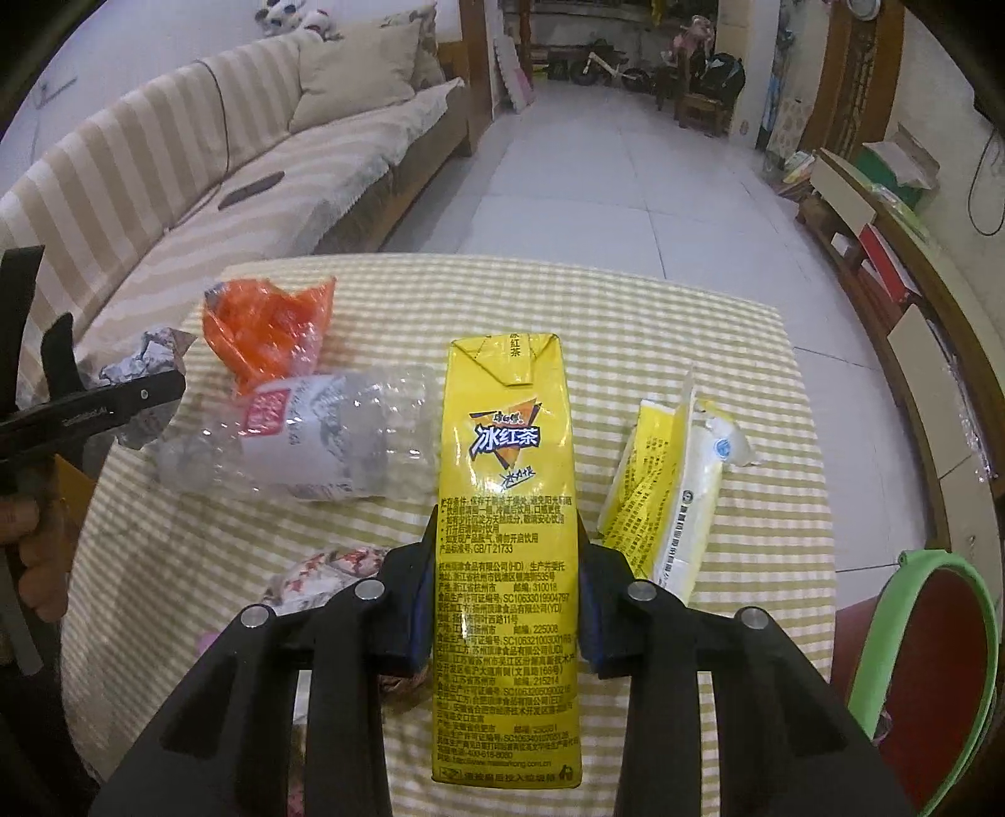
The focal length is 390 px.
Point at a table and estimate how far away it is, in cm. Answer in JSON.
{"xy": [691, 326], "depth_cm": 23.8}
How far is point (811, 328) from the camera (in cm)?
85.1
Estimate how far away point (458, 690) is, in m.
0.076
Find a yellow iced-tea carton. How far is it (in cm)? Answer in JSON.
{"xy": [506, 503], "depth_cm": 9.6}
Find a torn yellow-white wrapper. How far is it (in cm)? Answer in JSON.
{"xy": [673, 491], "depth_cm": 14.5}
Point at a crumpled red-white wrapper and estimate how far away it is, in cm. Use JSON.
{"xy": [327, 572], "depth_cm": 12.4}
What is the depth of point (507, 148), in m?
1.515
